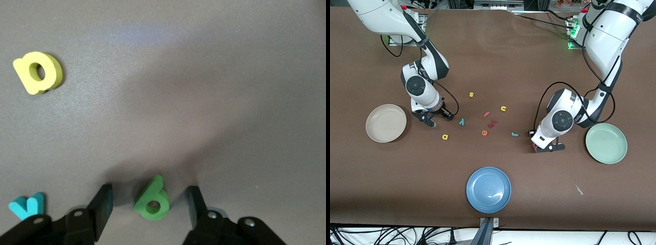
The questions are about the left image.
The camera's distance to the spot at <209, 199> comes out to 15.2 cm.
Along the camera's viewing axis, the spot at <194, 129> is 14.0 cm out.
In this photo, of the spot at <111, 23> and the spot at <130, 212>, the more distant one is the spot at <130, 212>.
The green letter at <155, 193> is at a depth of 14.5 cm.
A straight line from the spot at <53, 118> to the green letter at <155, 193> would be 9.2 cm long.
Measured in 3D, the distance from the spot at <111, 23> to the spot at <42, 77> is 6.0 cm.
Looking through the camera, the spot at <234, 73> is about 13.1 cm away.
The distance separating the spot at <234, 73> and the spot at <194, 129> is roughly 4.6 cm.
